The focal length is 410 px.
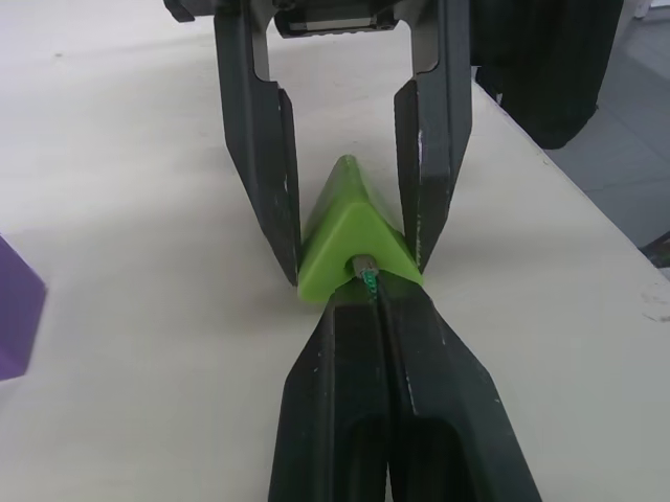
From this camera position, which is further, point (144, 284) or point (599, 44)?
point (599, 44)

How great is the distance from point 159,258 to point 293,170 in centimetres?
5.5

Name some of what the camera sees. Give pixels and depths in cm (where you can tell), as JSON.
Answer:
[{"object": "lace", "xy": [367, 276]}, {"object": "light green block", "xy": [351, 242], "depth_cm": 9.9}]

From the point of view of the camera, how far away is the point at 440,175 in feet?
0.326

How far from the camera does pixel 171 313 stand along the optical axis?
115 mm

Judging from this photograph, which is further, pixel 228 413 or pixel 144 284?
pixel 144 284

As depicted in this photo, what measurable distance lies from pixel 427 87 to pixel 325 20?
45 millimetres

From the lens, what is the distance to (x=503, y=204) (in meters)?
0.140

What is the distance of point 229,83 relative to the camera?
4.03 inches

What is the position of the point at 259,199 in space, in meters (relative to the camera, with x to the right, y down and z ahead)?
(-0.019, -0.013, 0.102)

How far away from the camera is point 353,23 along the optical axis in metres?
0.122

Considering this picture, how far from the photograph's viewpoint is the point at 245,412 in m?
0.095

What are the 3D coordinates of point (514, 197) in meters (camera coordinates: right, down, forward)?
(0.062, -0.018, 0.143)

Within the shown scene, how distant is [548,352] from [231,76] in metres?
0.105

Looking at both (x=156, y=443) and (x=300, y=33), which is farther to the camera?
(x=300, y=33)

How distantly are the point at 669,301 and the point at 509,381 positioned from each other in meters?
0.054

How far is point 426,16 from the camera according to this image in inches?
4.07

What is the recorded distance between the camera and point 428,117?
9.7 centimetres
